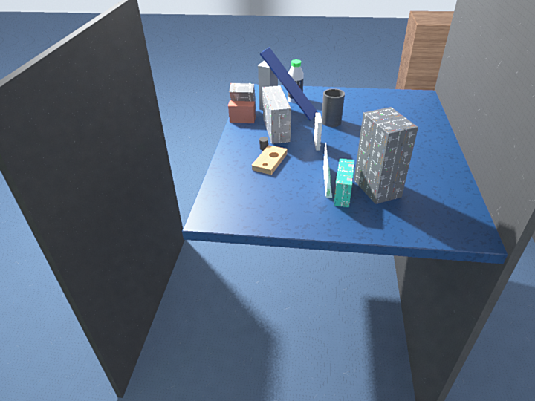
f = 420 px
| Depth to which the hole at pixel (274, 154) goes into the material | 0.012 m |
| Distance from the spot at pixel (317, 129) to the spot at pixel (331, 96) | 0.200 m |
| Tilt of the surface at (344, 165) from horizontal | 0° |
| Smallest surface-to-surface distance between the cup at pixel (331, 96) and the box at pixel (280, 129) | 0.119 m |
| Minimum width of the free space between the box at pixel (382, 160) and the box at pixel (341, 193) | 0.008 m |
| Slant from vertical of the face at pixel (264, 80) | 0° |
